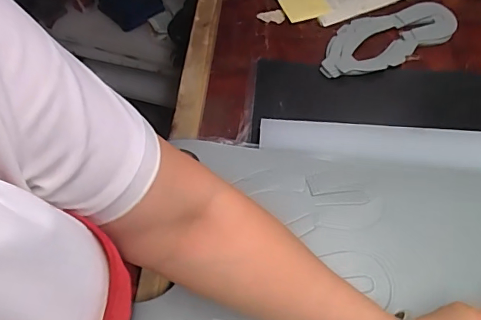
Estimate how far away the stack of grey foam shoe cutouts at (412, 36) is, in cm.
66.9
